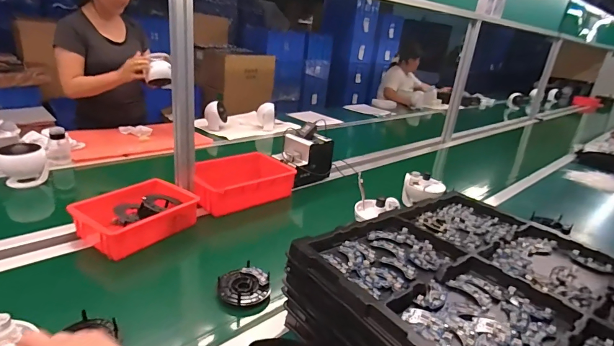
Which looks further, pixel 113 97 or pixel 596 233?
pixel 596 233

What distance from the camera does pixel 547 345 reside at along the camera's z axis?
0.47m

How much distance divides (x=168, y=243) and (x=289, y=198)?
0.38m

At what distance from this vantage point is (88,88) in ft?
4.65

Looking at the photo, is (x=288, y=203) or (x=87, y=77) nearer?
(x=288, y=203)

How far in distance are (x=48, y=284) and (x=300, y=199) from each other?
751mm

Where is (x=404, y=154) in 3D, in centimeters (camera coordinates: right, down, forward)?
(42.9, -7.9, 163.9)

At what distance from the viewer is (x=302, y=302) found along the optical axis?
1.947ft

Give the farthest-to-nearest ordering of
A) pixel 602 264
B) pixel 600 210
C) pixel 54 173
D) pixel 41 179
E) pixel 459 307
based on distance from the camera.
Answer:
pixel 600 210 → pixel 54 173 → pixel 41 179 → pixel 602 264 → pixel 459 307

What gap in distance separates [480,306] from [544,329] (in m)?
0.08

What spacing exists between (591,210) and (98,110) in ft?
7.50

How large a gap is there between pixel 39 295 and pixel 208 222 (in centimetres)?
40.1

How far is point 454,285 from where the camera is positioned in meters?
0.57

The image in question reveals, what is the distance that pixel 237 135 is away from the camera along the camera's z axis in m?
1.74

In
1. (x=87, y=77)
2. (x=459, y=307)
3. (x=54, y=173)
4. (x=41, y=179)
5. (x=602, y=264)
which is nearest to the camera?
(x=459, y=307)

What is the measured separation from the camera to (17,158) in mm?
978

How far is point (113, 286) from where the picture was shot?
2.880 ft

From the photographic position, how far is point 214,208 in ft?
3.14

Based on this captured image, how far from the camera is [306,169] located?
1189mm

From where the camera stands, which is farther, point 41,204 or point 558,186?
point 558,186

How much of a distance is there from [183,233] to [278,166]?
352 mm

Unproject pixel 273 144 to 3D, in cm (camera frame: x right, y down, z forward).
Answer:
(-17.6, -14.5, 186.0)

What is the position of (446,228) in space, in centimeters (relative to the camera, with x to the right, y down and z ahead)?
(28.0, 11.3, 74.7)
